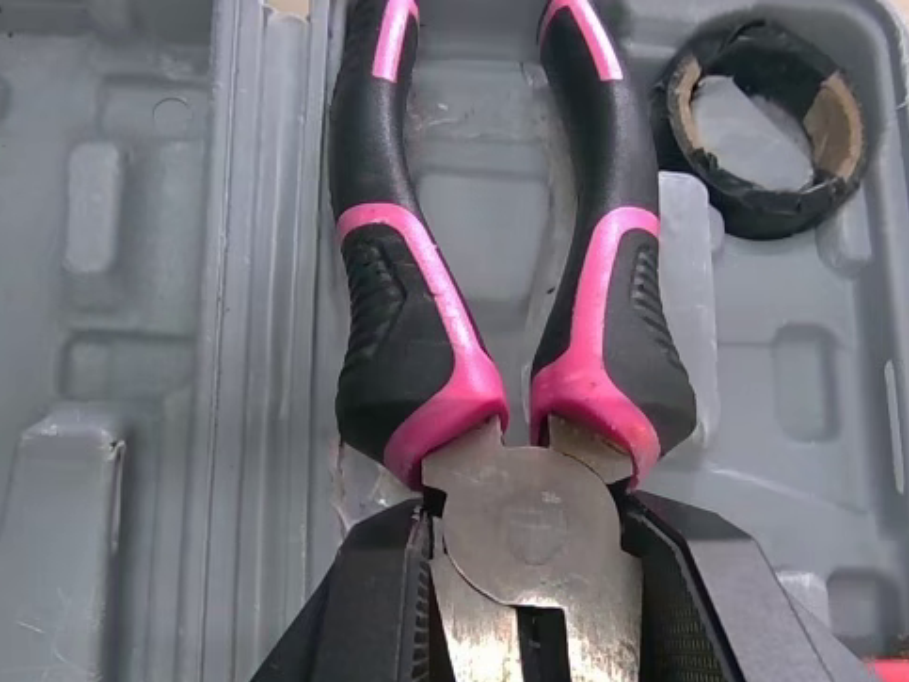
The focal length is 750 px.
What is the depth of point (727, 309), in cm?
14.6
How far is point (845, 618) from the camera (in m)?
0.136
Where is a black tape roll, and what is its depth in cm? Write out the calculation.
Location: (778, 66)
Edge pixels: (681, 50), (840, 205)
Size in the image = √((840 - 681)² + (205 - 50)²) = 222 px
True size ≈ 4.4 cm
Depth = focal length · true size / size in the image = 750 · 4.4 / 222 = 14.9 cm
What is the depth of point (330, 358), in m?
0.135
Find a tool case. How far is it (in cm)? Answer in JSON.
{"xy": [100, 319], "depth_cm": 13.6}
